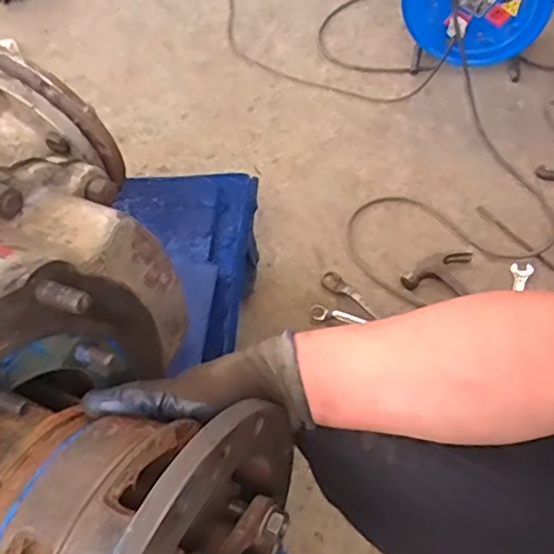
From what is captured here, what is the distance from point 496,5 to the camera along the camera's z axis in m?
1.188

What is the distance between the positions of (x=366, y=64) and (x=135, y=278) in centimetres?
109.4

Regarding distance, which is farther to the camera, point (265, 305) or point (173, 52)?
point (173, 52)

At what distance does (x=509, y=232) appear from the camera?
110.3 cm

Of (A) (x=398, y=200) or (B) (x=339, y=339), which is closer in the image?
(B) (x=339, y=339)

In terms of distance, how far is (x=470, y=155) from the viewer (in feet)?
4.000

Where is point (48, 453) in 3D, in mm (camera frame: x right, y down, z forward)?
(-147, 114, 416)

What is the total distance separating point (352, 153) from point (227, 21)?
637mm

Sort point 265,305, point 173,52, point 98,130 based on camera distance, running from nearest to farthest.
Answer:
point 98,130 → point 265,305 → point 173,52

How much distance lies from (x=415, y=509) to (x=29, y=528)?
28.3cm

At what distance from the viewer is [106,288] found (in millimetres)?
492

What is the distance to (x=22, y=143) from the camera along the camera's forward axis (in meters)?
0.648

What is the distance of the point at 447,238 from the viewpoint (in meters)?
1.108

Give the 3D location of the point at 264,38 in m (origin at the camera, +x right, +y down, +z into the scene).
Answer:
(-0.031, -0.609, 1.537)

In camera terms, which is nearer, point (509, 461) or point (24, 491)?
point (24, 491)

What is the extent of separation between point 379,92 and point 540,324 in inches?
40.65

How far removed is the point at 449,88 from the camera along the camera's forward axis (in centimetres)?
132.2

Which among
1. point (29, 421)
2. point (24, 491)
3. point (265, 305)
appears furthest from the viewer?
point (265, 305)

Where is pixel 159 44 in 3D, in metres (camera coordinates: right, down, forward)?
(-0.289, -0.577, 1.516)

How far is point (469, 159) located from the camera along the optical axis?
1.214 metres

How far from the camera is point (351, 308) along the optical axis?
104.1cm

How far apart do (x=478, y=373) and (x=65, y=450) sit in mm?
282

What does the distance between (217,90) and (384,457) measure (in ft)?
3.653
